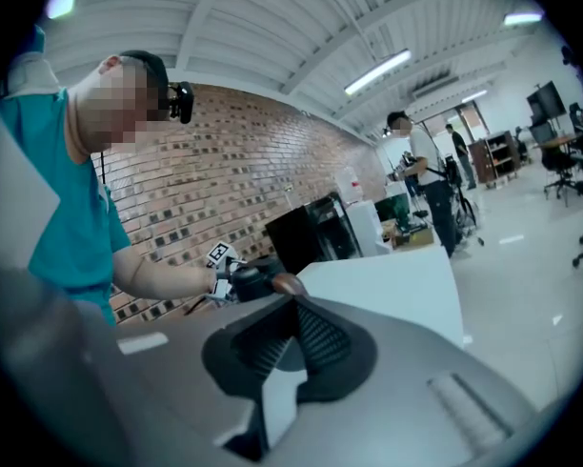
Prompt: I wonder if point (236, 193) is further away from the camera than point (321, 109).
Response: nope

Prompt: I wonder if point (327, 110) is further away from the camera than point (294, 292).
Response: yep

Prompt: I wonder if point (243, 173) is further away from the camera than point (176, 205).
Response: yep

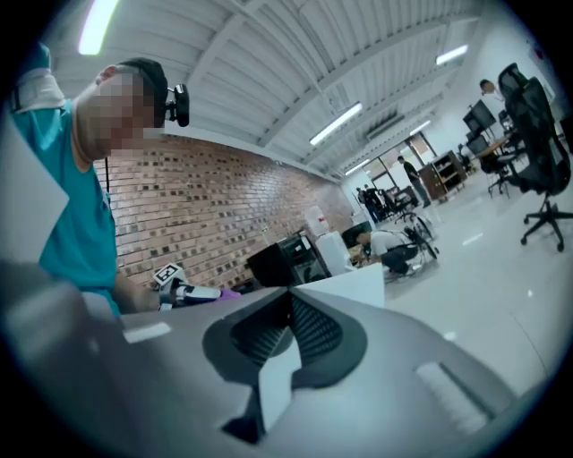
Prompt: I wonder if point (294, 118) is further away from the camera than point (209, 262).
Response: yep

Prompt: I wonder if point (322, 285) is further away from the camera than point (264, 157).
Response: nope

Prompt: I wonder if point (288, 147) is further away from the camera than point (259, 148).
Response: yep

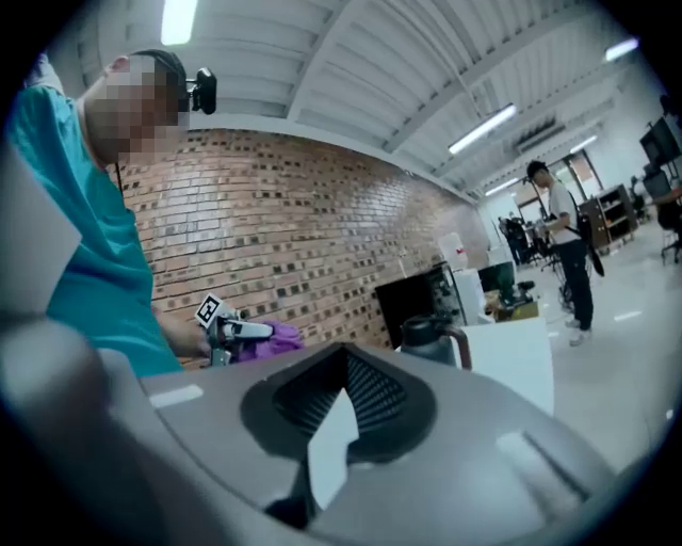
Prompt: I wonder if point (336, 228) is further away from the camera than point (408, 129).
Response: nope

Prompt: I wonder if point (288, 175) is further away from the camera than point (260, 289).
Response: yep

Prompt: I wonder if point (369, 279) is further away from the camera than point (364, 181).
Response: nope

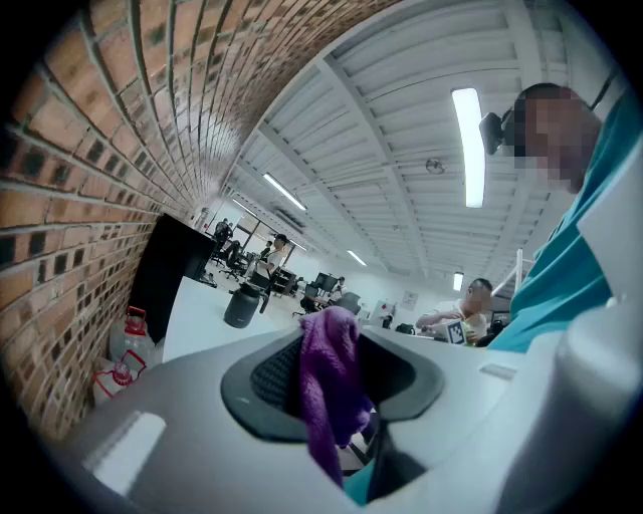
Prompt: I wonder if point (299, 177) is further away from the camera than point (260, 183).
Response: nope

Prompt: I wonder if point (319, 200) is further away from the camera than point (336, 162).
Response: yep

Prompt: I wonder if point (425, 157) is further away from the camera than point (406, 243).
Response: nope

